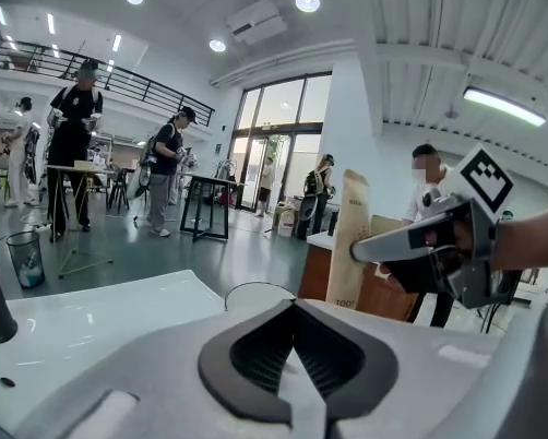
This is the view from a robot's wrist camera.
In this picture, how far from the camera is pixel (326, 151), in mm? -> The camera is 3336 mm from pixel (326, 151).
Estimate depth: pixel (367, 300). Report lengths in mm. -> Roughly 746 mm.
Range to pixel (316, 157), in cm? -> I'd say 388.9 cm.
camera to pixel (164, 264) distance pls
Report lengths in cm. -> I'd say 124.1 cm.
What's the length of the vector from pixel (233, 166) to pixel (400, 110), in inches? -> approx 182.0 in
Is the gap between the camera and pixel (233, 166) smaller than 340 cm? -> no
